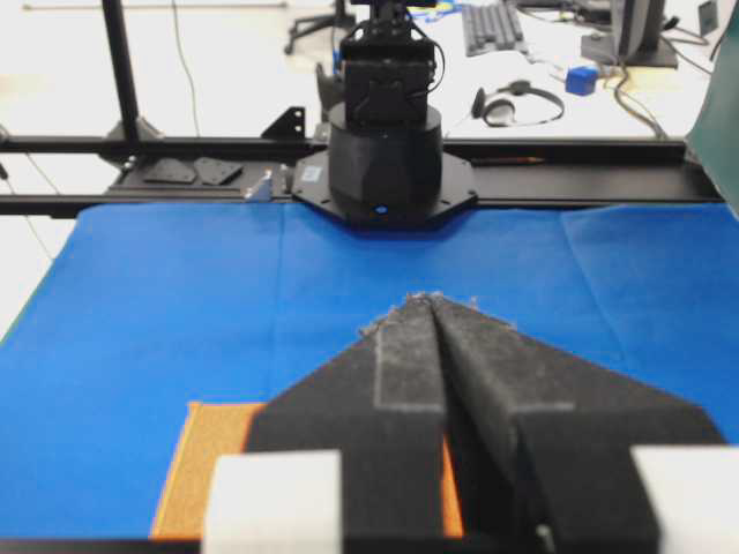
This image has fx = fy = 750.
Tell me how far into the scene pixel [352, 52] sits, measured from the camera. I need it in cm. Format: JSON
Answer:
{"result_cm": 71.1}
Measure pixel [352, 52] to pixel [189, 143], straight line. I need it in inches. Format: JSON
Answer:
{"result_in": 12.5}
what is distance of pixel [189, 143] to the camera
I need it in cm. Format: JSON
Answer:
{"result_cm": 94.7}
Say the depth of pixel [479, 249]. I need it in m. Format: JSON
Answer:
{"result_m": 0.755}
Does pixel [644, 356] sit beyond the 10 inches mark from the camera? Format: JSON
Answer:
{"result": true}
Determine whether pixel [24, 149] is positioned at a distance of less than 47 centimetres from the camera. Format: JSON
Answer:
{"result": false}
